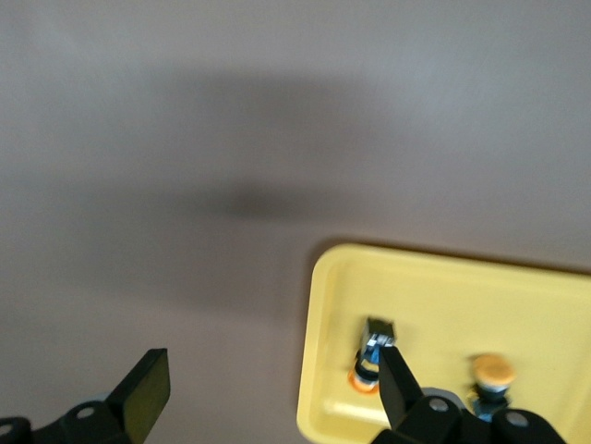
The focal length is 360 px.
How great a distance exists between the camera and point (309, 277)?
388mm

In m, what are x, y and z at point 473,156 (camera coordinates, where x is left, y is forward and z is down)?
(-0.159, 0.321, -0.060)

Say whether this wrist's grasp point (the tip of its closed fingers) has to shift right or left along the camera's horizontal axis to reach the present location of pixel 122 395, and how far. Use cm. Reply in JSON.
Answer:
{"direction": "left", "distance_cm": 4.6}

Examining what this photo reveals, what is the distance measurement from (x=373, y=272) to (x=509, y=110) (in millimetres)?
194

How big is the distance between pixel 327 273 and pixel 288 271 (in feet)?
0.17

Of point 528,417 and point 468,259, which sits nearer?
point 528,417

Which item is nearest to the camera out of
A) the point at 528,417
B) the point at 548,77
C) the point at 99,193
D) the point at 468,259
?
the point at 528,417

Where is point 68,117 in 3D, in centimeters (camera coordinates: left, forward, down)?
(24.0, 37.1, -11.1)

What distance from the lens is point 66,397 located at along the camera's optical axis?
51.2 centimetres

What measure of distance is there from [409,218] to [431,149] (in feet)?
0.23

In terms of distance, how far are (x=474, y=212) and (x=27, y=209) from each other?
1.616 ft

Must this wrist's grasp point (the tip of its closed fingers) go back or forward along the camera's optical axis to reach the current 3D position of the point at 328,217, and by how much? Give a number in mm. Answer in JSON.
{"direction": "forward", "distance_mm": 198}

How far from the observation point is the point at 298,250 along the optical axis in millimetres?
379

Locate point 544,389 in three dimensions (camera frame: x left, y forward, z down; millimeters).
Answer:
(-271, 389, 183)

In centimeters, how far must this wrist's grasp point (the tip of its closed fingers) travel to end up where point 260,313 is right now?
25.5

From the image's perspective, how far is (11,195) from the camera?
1.359 feet

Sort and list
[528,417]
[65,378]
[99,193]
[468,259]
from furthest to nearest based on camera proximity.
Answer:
[65,378]
[99,193]
[468,259]
[528,417]

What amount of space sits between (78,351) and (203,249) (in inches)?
9.92

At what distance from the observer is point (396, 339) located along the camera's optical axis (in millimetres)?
399

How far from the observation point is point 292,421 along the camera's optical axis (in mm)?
460

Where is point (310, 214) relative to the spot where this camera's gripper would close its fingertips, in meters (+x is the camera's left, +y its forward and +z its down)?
(-0.024, 0.200, -0.069)

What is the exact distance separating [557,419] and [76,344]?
596 mm

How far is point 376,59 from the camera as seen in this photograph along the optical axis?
308 millimetres

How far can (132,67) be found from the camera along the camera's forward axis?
0.34 metres

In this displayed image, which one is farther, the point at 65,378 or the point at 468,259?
the point at 65,378

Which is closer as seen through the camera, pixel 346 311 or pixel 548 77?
pixel 548 77

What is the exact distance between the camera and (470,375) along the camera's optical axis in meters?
0.40
